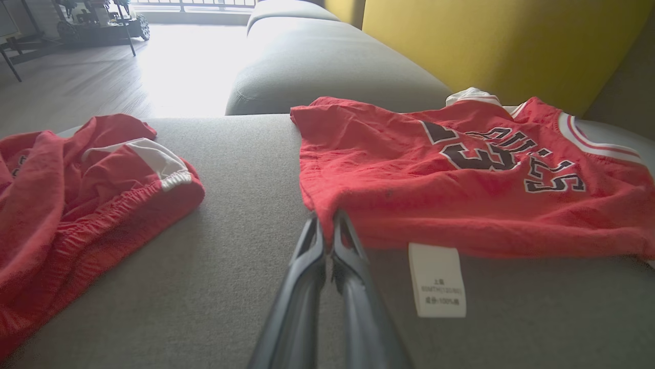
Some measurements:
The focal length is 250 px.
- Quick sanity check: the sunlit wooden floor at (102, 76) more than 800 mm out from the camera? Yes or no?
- Yes.
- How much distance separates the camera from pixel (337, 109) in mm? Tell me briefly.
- About 298 mm from the camera.
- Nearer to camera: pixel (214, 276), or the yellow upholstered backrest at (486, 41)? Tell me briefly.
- It's pixel (214, 276).
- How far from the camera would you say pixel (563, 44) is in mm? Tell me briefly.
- 495 mm or so.
